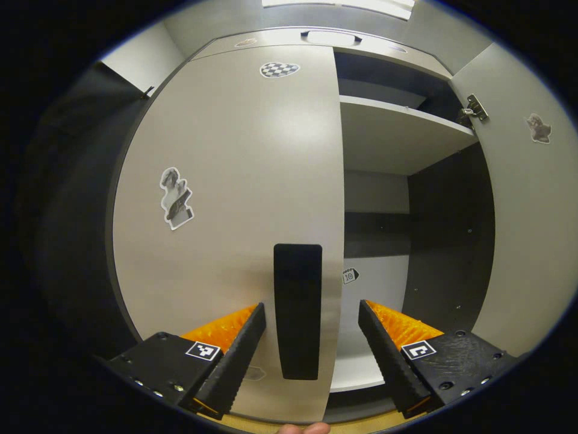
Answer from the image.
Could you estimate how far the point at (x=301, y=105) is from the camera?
15.7 centimetres.
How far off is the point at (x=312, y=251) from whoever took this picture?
11.3 centimetres.
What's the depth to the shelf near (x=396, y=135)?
23.6 centimetres.
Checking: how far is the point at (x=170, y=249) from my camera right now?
15.0 centimetres.
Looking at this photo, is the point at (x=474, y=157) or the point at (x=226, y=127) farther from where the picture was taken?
The point at (x=474, y=157).
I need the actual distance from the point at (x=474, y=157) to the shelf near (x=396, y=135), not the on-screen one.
14.7 centimetres.
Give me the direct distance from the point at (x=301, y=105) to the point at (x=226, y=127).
7.5 centimetres.
